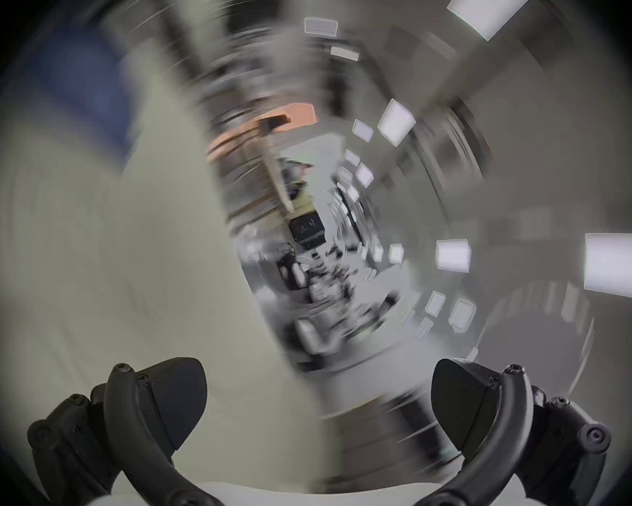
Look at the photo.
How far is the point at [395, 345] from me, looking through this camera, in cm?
The camera is 291.9 cm from the point at [395, 345].
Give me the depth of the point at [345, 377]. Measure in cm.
Somewhere near 287.3 cm.
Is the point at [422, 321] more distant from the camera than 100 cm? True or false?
true
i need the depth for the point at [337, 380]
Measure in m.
That's 2.911 m.
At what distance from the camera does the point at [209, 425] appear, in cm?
The depth is 32.1 cm.
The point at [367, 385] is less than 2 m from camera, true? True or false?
false
